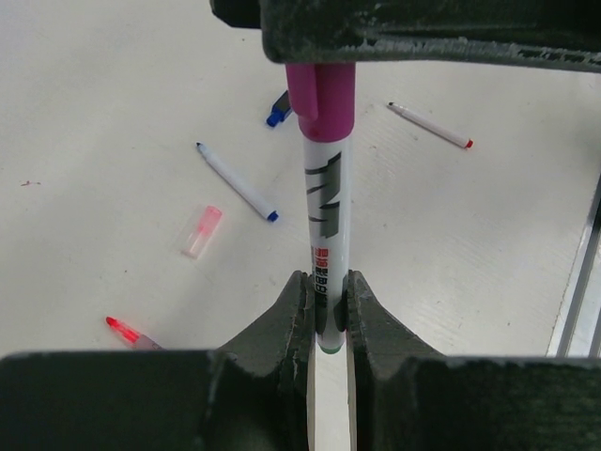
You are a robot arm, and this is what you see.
**I want to know how far pixel x=577, y=209 is from the camera.**
37.4 cm

**which is deeper pixel x=90, y=149 or pixel x=253, y=358**
pixel x=90, y=149

**Check: pixel x=404, y=71 nearer than 70 cm to camera? Write 1 for yes and 0 for no.**
1

**What is the depth value of pixel x=15, y=77?**
32.6 cm

**How far off is pixel x=231, y=302 from whoever took this picture?**
29.8 cm

**Distance between pixel x=15, y=77 and pixel x=577, y=209 please**
49.7 cm

**How far off is pixel x=53, y=80 from whoever took this picture?**
33.0 cm

